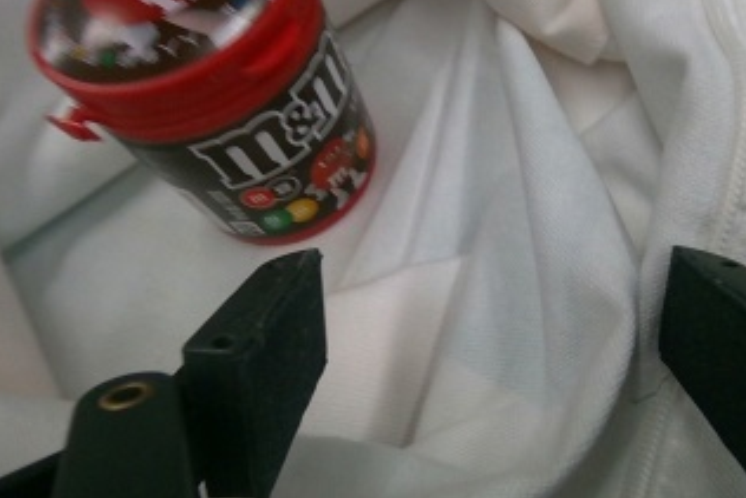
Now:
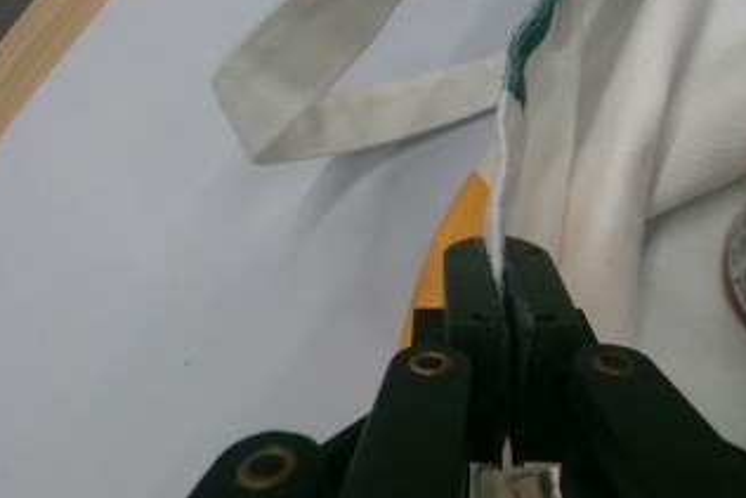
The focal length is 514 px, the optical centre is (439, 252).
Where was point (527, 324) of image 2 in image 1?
on the gripper
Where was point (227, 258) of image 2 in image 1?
out of view
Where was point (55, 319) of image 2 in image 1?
out of view
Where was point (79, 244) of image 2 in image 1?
out of view
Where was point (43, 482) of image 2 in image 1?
out of view
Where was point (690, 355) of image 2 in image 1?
[170, 267]
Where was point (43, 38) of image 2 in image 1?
out of view
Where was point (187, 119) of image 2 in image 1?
out of view
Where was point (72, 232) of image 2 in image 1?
out of view
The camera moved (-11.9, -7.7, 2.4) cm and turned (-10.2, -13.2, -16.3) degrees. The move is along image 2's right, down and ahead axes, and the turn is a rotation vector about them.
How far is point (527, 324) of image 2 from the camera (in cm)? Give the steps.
In image 1: it moves with the camera, so can't triangulate
Estimated depth ~ 8.0 cm
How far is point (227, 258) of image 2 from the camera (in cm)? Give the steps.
In image 1: out of view, so can't triangulate
Estimated depth ~ 21.4 cm
